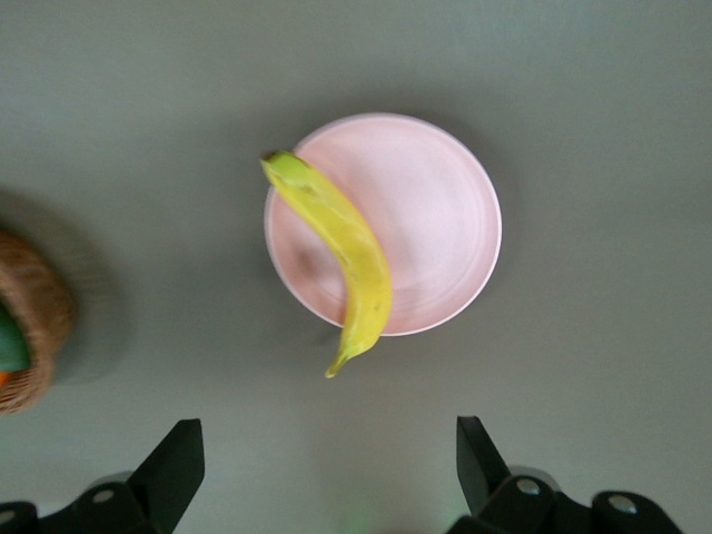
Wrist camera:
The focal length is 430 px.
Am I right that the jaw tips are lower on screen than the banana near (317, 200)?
yes
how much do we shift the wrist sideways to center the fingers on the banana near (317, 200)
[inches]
0.7 in left
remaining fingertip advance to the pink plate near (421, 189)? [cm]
about 21.2 cm
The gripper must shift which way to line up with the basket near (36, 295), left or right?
left
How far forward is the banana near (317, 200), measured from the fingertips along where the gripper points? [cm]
about 17.8 cm
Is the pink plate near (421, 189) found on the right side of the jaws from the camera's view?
yes
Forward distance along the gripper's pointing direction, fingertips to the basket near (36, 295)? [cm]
about 25.0 cm
